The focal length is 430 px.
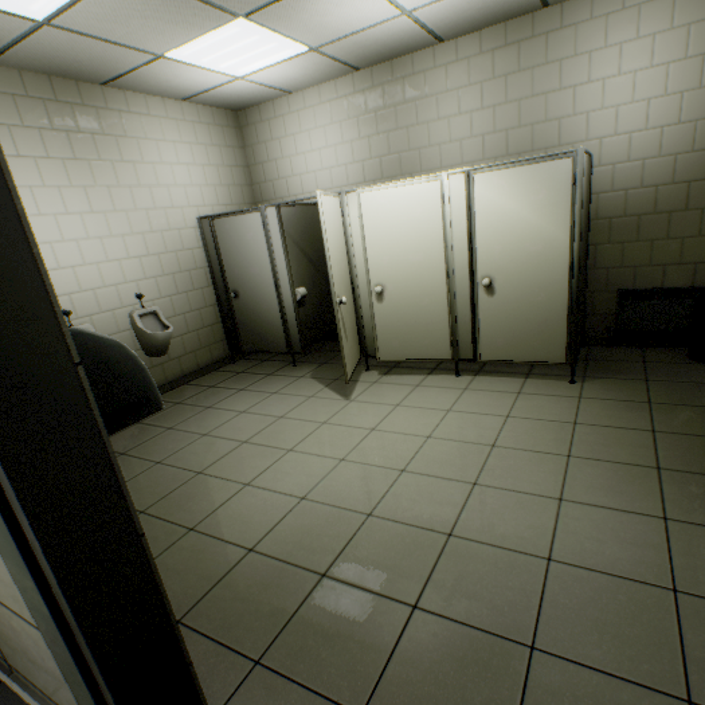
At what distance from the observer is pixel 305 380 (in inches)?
198

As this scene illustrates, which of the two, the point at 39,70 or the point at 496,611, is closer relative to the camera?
the point at 496,611

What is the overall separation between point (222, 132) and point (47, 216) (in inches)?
107

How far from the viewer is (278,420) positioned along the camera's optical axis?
13.3 feet

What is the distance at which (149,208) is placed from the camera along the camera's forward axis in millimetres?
5132

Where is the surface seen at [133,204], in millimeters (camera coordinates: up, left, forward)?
(1632, 2437, 4965)

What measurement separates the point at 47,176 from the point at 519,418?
4832mm

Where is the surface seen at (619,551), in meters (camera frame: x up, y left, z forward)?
(-0.97, -1.30, 2.00)

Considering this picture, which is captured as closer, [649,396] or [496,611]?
[496,611]

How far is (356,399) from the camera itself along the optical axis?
428cm

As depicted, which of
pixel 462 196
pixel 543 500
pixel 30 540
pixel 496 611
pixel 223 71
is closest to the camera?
pixel 30 540

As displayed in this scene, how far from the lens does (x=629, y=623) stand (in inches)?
64.9

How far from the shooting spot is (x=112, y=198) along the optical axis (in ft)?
15.6

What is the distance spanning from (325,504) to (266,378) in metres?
2.85

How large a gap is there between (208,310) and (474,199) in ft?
12.1

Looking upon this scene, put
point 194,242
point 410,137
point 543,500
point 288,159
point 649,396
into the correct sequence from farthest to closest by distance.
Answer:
point 288,159 > point 194,242 > point 410,137 > point 649,396 > point 543,500

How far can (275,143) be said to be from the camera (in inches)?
240

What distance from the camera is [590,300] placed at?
472 centimetres

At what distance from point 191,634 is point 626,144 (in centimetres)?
521

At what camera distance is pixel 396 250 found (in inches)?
170

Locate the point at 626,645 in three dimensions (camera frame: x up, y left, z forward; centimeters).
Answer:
(-113, -106, 157)

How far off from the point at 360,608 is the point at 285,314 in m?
3.96

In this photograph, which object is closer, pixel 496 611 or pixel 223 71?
pixel 496 611
